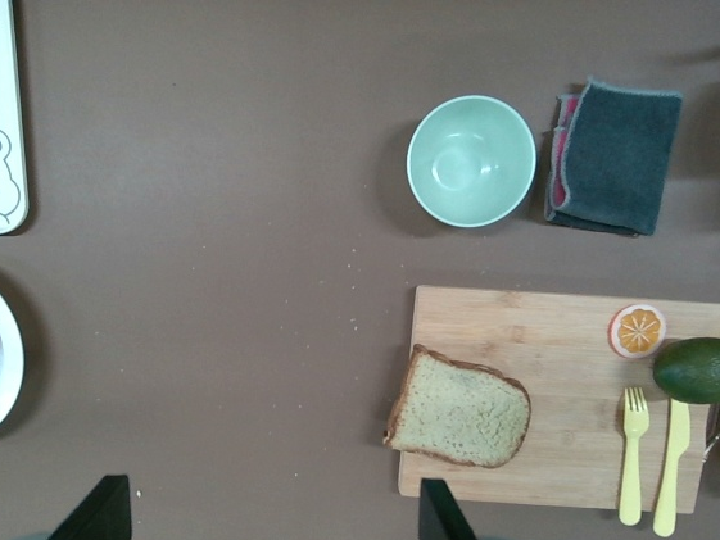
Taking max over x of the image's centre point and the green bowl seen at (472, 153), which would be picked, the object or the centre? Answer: The object.
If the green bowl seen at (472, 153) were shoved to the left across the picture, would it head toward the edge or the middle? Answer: The middle.
